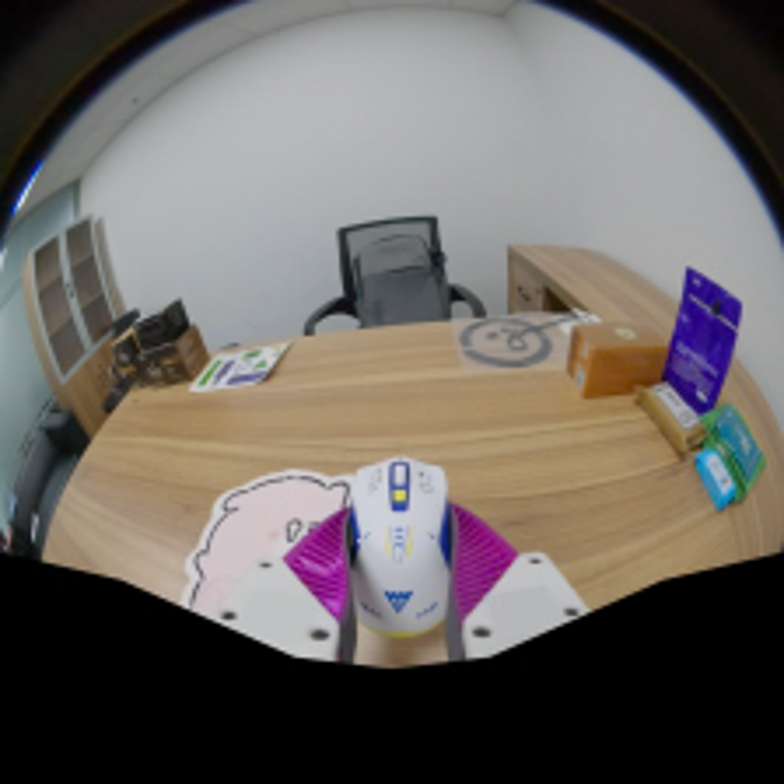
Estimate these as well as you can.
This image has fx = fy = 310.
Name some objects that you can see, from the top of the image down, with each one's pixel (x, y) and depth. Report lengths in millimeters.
1. black office chair: [390, 271], 1067 mm
2. small brown box: [603, 358], 308 mm
3. brown cardboard box: [183, 358], 532 mm
4. colorful booklet: [236, 369], 556 mm
5. pink cartoon mouse pad: [264, 516], 276 mm

